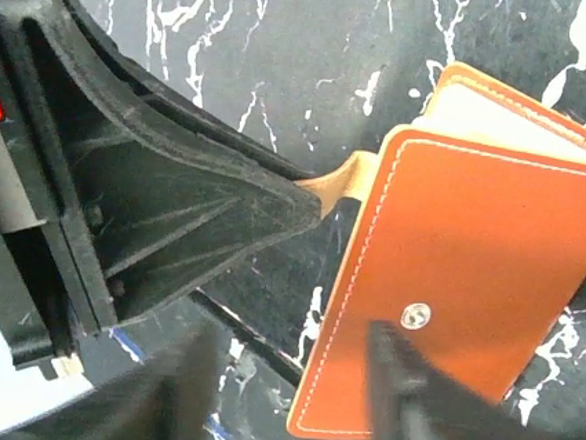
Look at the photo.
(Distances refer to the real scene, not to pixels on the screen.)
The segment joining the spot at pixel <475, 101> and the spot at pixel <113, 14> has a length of 21 centimeters.
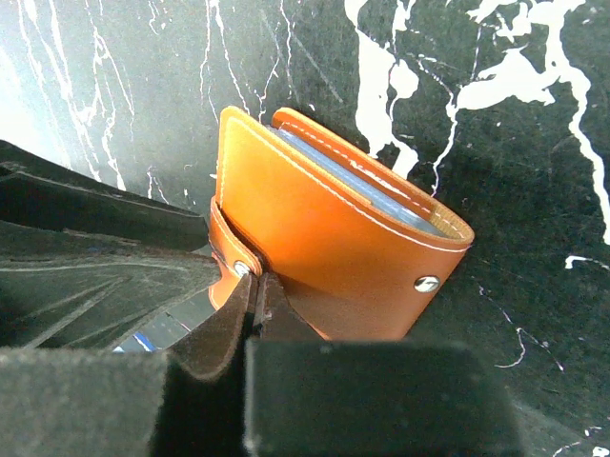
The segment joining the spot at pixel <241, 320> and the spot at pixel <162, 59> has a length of 12 centimeters.
